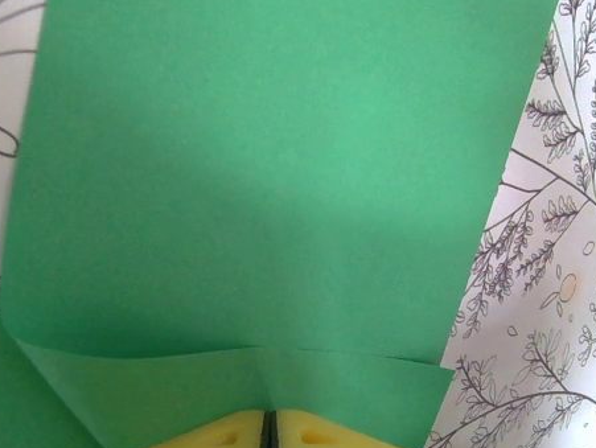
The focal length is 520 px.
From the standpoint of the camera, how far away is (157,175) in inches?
2.80

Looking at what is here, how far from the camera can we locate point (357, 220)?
97 millimetres

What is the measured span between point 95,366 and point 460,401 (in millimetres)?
97

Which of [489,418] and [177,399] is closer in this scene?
[177,399]

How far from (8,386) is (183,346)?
0.025 meters

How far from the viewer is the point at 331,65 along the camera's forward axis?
0.086 m

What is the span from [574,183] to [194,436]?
0.399 feet

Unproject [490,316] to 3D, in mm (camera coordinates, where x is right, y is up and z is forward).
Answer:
(49, -24, 133)

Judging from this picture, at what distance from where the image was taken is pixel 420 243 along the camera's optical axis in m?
0.109

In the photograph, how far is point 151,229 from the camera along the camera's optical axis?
0.236 ft

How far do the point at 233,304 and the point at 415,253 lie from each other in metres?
0.044

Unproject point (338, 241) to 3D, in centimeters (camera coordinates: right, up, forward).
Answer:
(0.7, -0.3, 9.5)

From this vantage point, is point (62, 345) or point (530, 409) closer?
point (62, 345)

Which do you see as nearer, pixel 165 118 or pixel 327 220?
pixel 165 118

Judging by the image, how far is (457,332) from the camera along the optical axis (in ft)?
0.412

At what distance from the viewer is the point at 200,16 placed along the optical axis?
7.1 cm

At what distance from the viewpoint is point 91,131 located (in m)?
0.065

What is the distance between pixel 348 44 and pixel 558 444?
158 mm

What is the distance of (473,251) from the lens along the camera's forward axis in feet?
0.402

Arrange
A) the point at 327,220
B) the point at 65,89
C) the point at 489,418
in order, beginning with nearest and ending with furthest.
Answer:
the point at 65,89 → the point at 327,220 → the point at 489,418

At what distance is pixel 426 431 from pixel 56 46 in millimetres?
112

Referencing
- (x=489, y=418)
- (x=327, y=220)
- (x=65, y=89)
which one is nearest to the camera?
(x=65, y=89)

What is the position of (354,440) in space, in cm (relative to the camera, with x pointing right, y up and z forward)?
(0.8, -3.2, 7.5)
